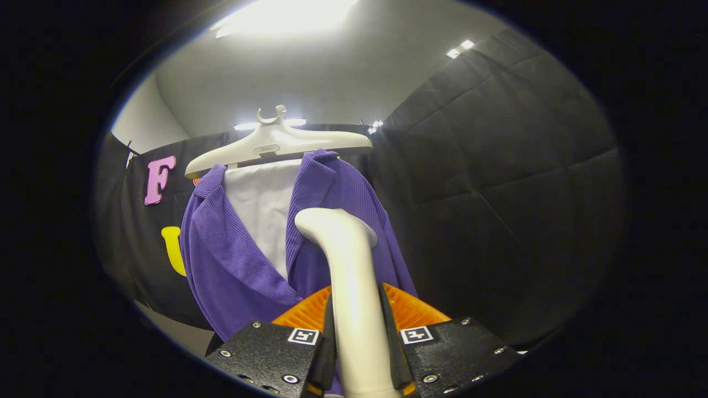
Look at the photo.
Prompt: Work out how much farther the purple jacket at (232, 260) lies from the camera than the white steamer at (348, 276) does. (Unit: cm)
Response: The difference in camera distance, the purple jacket at (232, 260) minus the white steamer at (348, 276), is 6.8 cm.

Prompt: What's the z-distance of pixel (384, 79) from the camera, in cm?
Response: Looking through the camera, pixel (384, 79) is about 188.2 cm away.

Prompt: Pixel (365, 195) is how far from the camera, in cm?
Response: From the lens, pixel (365, 195) is about 27.9 cm away.

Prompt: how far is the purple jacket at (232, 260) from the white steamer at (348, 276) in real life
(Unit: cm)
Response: The straight-line distance between the white steamer at (348, 276) and the purple jacket at (232, 260) is 17.1 cm.

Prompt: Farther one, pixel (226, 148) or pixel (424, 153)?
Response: Of pixel (226, 148) and pixel (424, 153), the one sitting further away is pixel (424, 153).

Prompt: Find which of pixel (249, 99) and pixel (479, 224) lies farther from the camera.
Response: For pixel (249, 99) versus pixel (479, 224), the deeper object is pixel (249, 99).

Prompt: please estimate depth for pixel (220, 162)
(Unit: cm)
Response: The z-distance from the camera to pixel (220, 162) is 25.1 cm.

